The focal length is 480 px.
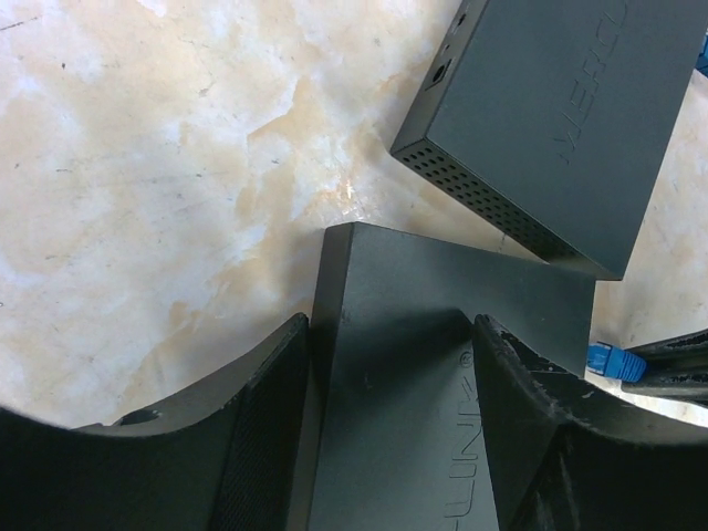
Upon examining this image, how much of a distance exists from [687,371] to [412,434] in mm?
117

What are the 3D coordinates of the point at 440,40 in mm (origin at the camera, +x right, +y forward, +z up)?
(33, 176, 84)

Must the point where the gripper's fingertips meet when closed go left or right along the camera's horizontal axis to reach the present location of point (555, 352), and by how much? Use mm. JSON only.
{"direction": "right", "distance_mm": 58}

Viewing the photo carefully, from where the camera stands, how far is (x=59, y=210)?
13.2 centimetres

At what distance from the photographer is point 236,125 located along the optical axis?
0.148 meters

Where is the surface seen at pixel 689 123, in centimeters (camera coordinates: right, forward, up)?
(17.3, 23.1, 7.3)

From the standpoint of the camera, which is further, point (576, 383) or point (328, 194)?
point (328, 194)

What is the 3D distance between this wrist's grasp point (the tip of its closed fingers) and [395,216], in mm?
42

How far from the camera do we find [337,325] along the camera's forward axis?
136mm

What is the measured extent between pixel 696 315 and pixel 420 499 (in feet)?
0.610

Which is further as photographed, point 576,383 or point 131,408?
point 131,408

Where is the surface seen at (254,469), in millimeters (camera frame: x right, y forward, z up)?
(-17, 86, -36)

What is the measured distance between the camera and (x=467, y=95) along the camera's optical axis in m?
0.151

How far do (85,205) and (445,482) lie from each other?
0.432 feet

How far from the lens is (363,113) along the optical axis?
0.538 feet

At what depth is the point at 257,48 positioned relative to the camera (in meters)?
0.151

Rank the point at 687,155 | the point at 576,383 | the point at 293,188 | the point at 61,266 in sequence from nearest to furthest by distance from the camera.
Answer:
the point at 576,383
the point at 61,266
the point at 293,188
the point at 687,155

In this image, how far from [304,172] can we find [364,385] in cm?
7.0

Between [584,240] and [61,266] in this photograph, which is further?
[584,240]

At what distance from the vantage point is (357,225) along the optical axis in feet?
0.455

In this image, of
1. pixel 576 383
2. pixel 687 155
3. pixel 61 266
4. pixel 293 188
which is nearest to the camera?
pixel 576 383

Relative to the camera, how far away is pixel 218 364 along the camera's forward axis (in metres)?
0.147

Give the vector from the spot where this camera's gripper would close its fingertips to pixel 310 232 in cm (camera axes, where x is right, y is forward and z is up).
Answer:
(-2.7, 0.8, 3.0)

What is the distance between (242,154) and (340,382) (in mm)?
75

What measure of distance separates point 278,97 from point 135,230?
59 mm

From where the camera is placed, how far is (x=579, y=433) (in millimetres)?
64

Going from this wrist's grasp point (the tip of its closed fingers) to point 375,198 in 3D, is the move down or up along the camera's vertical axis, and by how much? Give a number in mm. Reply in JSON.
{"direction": "up", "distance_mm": 42}
